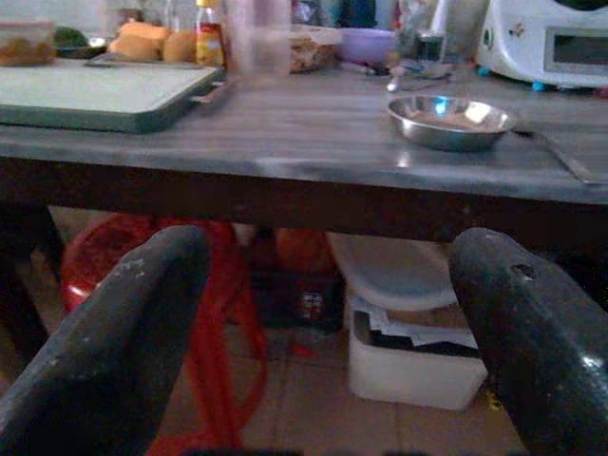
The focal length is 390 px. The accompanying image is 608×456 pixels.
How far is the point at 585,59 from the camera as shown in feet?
2.13

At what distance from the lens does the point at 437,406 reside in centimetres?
88.3

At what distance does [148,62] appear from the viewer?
0.64 m

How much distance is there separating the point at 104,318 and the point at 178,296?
1.8 centimetres

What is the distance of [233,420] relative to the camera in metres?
0.72

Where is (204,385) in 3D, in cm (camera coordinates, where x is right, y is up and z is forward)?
(-17.5, -26.2, 63.6)

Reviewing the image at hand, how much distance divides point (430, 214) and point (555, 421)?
12.81 inches

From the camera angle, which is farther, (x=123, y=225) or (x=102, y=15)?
(x=102, y=15)

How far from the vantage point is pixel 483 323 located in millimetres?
84

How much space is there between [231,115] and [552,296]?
1.467ft

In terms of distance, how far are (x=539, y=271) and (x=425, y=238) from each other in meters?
0.34

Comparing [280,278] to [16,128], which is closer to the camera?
[16,128]

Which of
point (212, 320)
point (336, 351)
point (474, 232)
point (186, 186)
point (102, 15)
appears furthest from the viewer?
point (336, 351)

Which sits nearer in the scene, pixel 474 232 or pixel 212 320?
pixel 474 232

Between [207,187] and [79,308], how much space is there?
330mm

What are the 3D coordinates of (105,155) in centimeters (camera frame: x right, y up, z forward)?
(-19.4, 6.8, 36.1)

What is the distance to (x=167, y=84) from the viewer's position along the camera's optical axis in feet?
1.68

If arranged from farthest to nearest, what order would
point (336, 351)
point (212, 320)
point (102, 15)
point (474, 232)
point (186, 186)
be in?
1. point (336, 351)
2. point (102, 15)
3. point (212, 320)
4. point (186, 186)
5. point (474, 232)

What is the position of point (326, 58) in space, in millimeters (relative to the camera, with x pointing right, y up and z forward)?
(31, 326, 738)

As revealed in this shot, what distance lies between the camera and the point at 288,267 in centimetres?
98.5

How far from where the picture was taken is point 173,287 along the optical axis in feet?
0.25

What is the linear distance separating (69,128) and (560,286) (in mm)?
460

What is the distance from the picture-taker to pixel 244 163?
0.35m
